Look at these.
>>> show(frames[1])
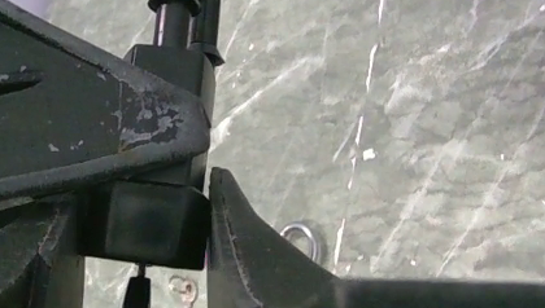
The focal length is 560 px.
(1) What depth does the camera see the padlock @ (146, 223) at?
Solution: The z-distance from the camera to the padlock @ (146, 223) is 11.6 centimetres.
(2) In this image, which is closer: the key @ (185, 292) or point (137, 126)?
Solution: Of point (137, 126) and the key @ (185, 292), the one nearer the lens is point (137, 126).
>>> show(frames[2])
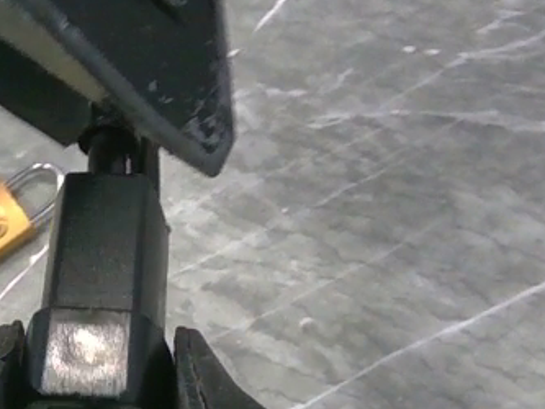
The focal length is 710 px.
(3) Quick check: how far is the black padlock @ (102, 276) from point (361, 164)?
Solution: The 3D distance between the black padlock @ (102, 276) and point (361, 164) comes to 21.5 centimetres.
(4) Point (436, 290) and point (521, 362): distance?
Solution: distance from point (436, 290) to point (521, 362) is roughly 4.0 centimetres
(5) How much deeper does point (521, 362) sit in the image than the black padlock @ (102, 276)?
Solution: Along the optical axis, point (521, 362) lies beyond the black padlock @ (102, 276) by 15.7 centimetres.
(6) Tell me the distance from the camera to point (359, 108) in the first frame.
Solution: From where the picture was taken, point (359, 108) in the first frame is about 32.4 centimetres away.
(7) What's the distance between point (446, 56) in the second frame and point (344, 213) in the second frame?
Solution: The distance separating point (446, 56) in the second frame and point (344, 213) in the second frame is roughly 9.3 centimetres.
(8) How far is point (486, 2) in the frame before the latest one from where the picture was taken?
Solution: Relative to the camera, point (486, 2) in the frame before the latest one sits at a depth of 28.7 centimetres.
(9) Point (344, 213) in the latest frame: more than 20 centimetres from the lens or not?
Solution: yes
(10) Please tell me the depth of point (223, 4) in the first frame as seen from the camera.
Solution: The camera sees point (223, 4) in the first frame at a depth of 42.7 centimetres.
